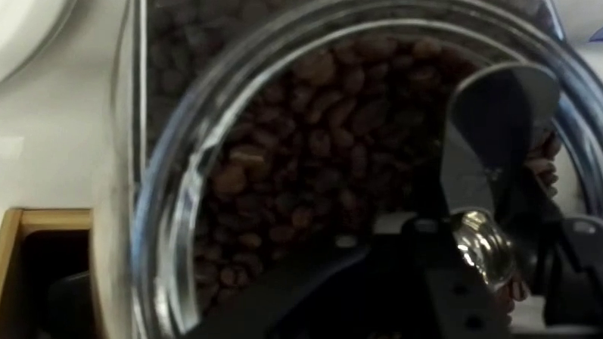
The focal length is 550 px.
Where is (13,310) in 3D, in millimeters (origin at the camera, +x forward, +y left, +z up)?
(288, 136, -67)

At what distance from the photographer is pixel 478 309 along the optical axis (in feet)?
0.296

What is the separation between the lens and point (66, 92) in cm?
26.5

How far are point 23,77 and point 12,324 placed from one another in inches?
4.65

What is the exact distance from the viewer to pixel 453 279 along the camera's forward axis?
9.8 cm

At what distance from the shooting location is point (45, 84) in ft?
0.854

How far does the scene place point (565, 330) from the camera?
0.093m

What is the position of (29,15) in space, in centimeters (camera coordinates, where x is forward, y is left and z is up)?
(22.3, 10.2, 5.9)

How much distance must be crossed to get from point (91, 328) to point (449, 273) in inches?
10.16

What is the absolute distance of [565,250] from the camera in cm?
11.4

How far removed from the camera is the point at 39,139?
0.925 feet

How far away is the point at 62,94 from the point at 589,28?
0.263m

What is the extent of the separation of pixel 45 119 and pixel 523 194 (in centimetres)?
22.2

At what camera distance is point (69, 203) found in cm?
31.5

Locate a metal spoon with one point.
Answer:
(502,108)
